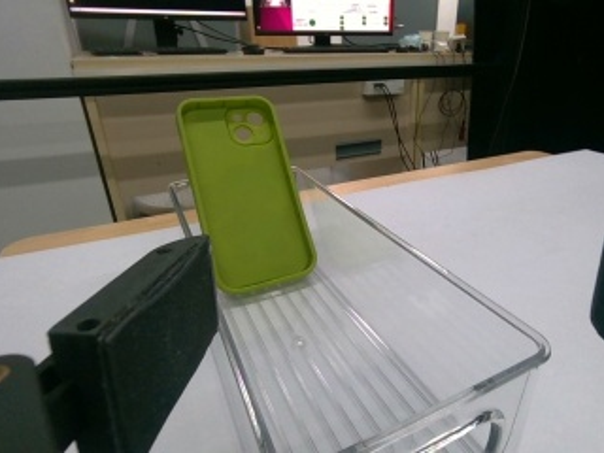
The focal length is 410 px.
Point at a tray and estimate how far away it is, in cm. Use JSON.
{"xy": [382, 363], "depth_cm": 23.1}
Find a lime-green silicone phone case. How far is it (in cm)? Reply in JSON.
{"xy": [251, 216], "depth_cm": 30.9}
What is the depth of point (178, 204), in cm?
26.3
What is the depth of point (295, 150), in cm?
159.5
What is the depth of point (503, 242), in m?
0.376
